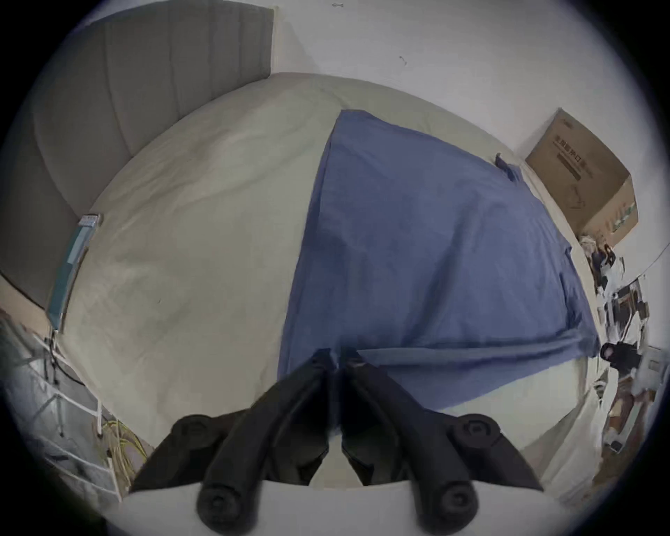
Q: Distance from the surface at <446, 199> to the surface at <484, 269>?
A: 4.1 inches
Q: Distance from the surface at <241, 135> to the surface at <332, 130>?
A: 5.6 inches
Q: Distance from the surface at <258, 371> to the surface at <298, 139>?
A: 11.2 inches
Q: Identify the one closer to the camera: the surface at <241, 135> or the surface at <258, 371>.
A: The surface at <258, 371>
Q: How far back from the lens is the surface at <194, 319>?
A: 4.6 inches
Q: Give the depth of the surface at <446, 199> relative to the camera.
A: 8.9 inches
Q: Is the surface at <484, 269> more in the foreground than the surface at <332, 130>? Write 1 for yes and 0 for no.
A: 1
Q: Depth estimate for the surface at <298, 139>, please.
A: 9.6 inches
